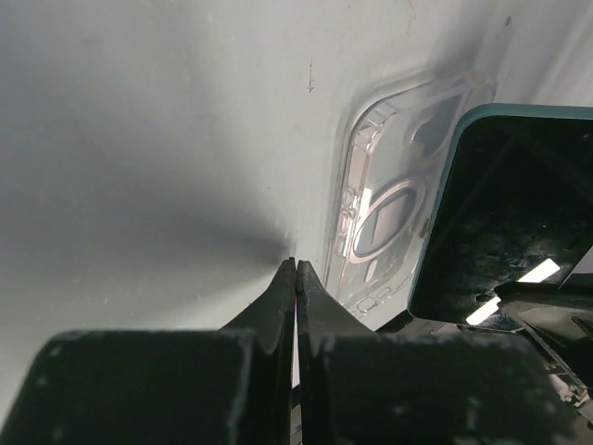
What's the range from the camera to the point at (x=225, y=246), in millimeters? 123 millimeters
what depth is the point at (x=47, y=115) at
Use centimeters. 6.8 centimeters
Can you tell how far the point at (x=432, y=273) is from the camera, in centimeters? 20.0 centimeters
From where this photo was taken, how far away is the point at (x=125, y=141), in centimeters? 8.0 centimeters
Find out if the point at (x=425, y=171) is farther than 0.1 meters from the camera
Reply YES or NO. YES
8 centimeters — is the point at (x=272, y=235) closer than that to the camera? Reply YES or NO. NO
